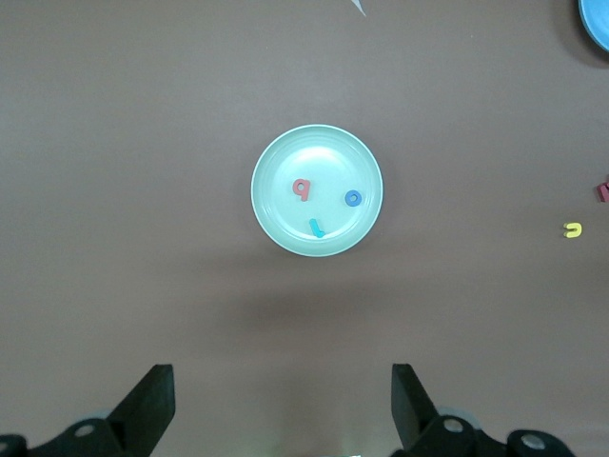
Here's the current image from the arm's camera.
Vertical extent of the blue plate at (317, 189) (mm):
20
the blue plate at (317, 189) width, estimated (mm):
196
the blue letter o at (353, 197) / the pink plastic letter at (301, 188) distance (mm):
82
